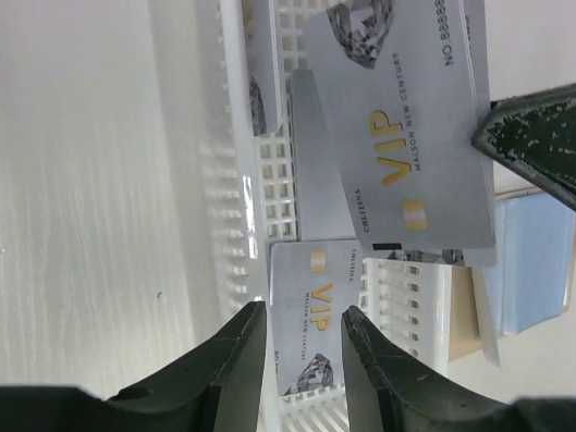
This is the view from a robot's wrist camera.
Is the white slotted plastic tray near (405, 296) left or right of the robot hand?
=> I'm going with right.
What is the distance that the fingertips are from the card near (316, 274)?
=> Estimated at 8 cm.
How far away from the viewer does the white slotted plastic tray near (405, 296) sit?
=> Looks like 24 cm.
